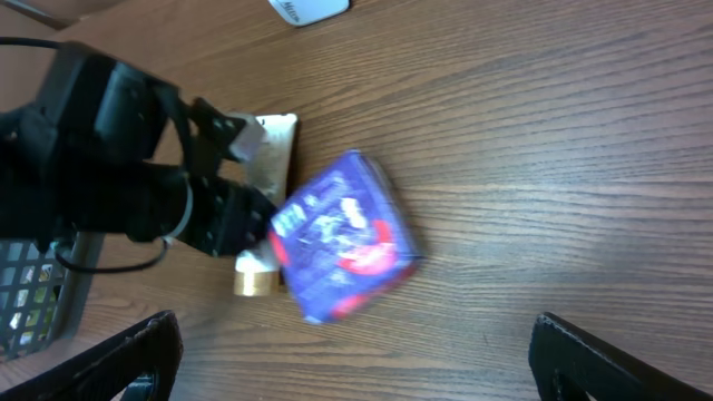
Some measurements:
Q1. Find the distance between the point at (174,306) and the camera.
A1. Around 0.511 m.

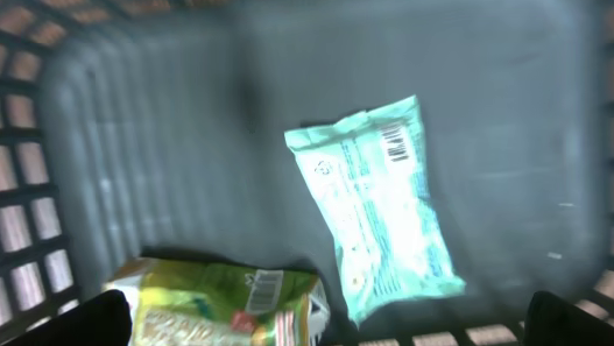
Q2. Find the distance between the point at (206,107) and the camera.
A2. Around 0.256 m.

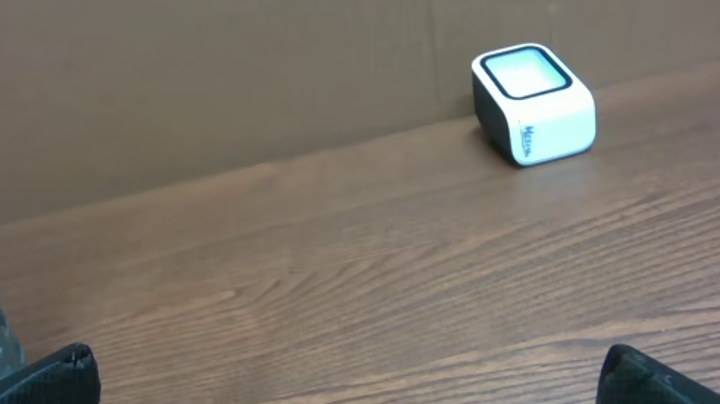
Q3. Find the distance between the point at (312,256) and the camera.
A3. Around 0.425 m.

